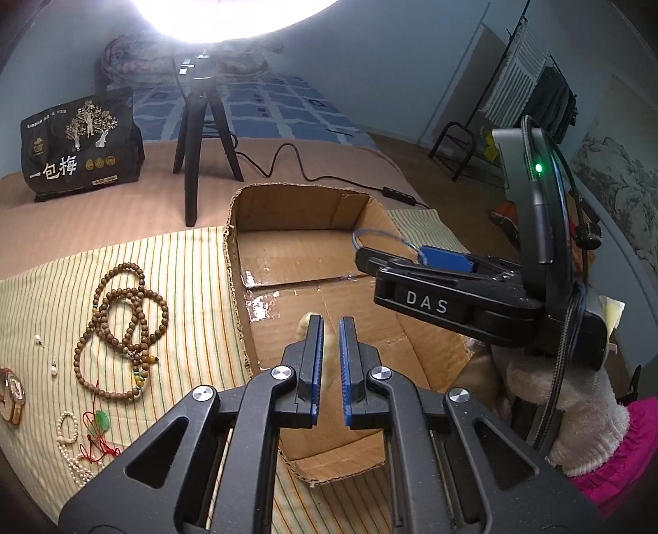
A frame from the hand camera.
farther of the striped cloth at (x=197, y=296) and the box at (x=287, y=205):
the box
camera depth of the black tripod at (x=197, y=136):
9 inches
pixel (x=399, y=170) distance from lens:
22 inches
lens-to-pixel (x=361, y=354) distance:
4 inches
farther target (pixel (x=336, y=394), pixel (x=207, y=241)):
pixel (x=207, y=241)
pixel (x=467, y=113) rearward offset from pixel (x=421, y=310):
63 inches
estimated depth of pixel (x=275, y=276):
10 inches
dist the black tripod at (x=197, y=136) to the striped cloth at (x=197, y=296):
7 inches
